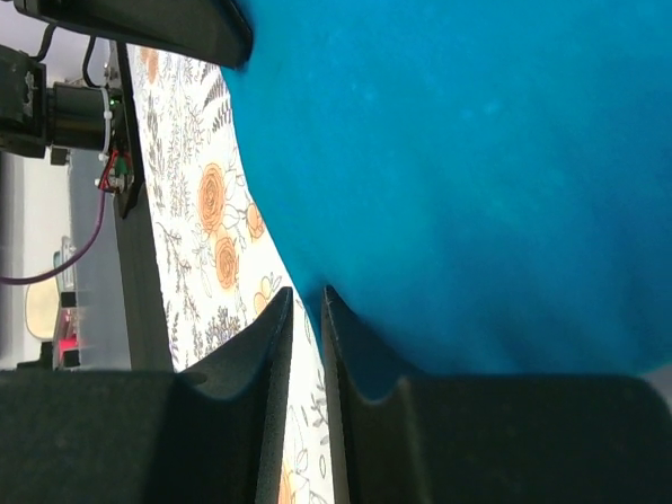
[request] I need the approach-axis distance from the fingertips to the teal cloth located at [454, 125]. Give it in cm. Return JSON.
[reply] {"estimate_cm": 0.8}
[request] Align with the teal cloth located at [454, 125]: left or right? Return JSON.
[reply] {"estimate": "right"}
